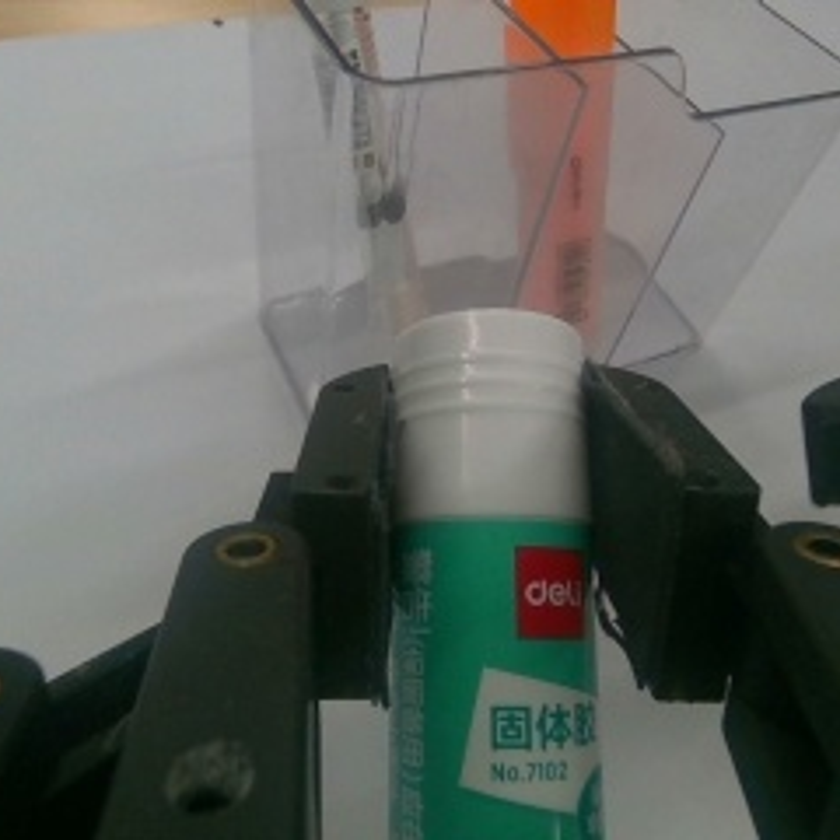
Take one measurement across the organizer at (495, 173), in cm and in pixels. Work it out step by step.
Real size: about 13.0 cm
Opposite edges: (257, 203), (785, 203)
Size in pixels = 785 - 257 = 528 px
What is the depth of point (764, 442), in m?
0.216
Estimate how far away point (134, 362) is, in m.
0.205
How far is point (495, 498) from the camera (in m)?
0.080
